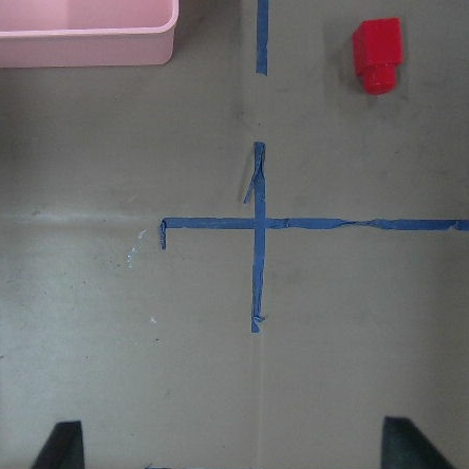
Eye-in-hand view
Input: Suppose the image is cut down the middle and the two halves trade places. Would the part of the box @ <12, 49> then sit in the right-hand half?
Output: yes
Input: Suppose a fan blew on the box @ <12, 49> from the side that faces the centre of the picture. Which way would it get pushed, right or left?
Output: left
